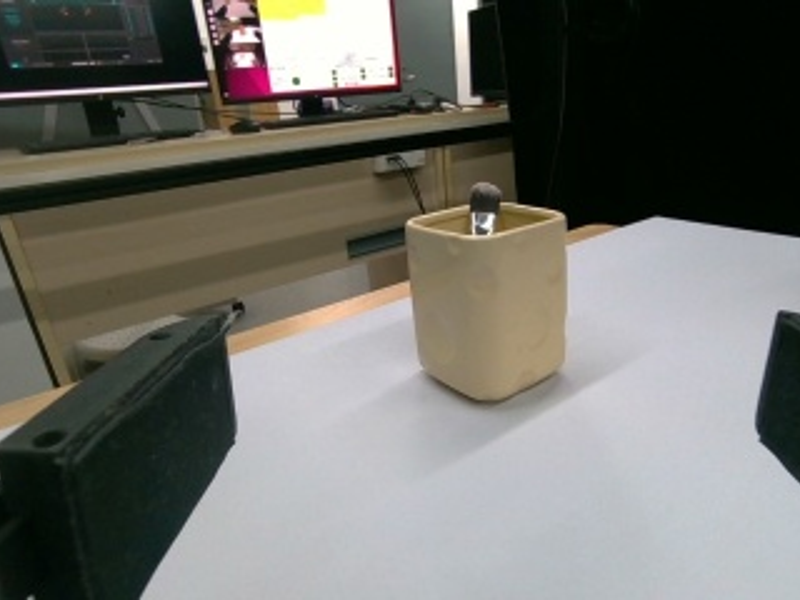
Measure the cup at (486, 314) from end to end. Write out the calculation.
Actual size: about 14.7 cm
Endpoints: (486, 183), (486, 401)
Apparent size = 401 - 183 = 218 px
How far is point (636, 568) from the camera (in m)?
0.22
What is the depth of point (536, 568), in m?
0.22
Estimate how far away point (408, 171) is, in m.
1.68
